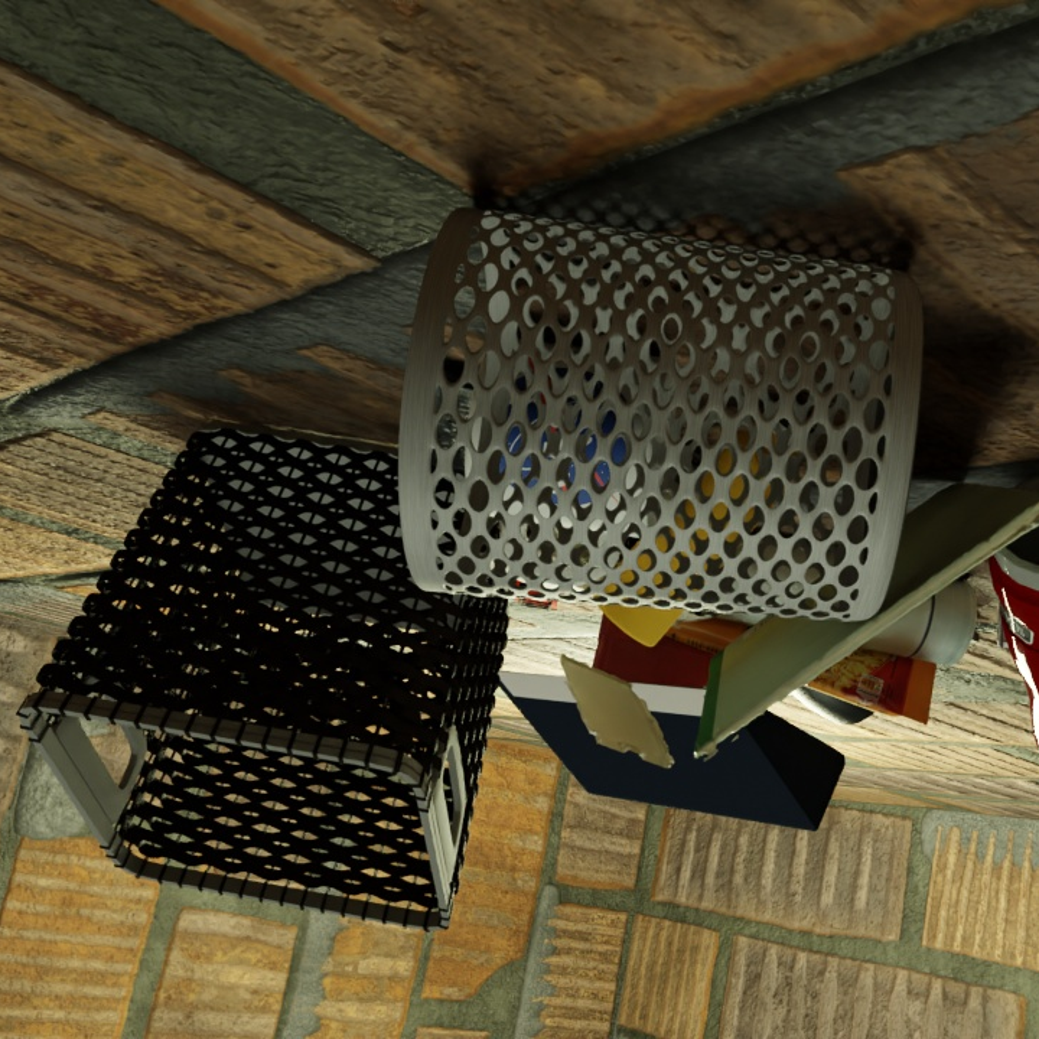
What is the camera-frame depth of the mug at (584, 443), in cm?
67.2
